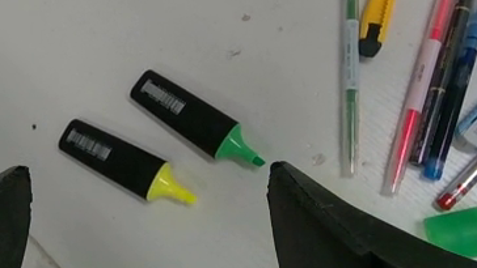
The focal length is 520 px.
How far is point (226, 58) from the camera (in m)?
0.351
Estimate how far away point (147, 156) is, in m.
0.329
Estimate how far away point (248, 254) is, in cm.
31.1
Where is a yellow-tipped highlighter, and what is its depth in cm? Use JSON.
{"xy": [123, 161], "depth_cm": 32.9}
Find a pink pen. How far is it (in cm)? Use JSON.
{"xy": [419, 83], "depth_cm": 31.2}
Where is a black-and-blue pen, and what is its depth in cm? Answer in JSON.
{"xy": [455, 59], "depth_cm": 31.3}
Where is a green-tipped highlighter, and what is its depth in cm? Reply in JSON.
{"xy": [194, 117], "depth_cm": 32.8}
